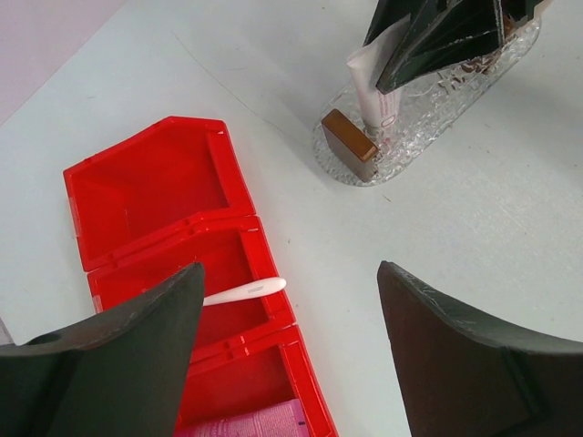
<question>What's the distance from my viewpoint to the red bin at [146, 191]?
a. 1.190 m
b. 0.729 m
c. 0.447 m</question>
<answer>c.</answer>
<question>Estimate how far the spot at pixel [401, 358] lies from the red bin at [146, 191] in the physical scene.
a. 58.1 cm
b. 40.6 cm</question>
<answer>b.</answer>
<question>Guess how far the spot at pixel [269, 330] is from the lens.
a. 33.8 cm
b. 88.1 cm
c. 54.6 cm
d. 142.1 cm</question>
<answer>a.</answer>
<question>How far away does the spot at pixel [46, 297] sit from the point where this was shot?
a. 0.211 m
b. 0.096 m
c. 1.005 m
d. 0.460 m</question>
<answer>d.</answer>
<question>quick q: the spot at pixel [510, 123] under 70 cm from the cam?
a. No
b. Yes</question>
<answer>b.</answer>
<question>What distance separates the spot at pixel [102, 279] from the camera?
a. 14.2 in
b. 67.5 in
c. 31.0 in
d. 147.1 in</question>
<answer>a.</answer>
